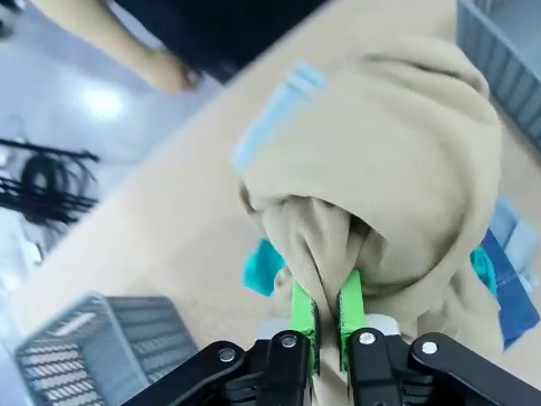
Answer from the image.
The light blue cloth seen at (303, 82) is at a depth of 0.405 metres.
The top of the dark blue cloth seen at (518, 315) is 0.062 metres above the work surface.
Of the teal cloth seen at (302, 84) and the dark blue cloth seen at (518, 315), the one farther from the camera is the teal cloth.
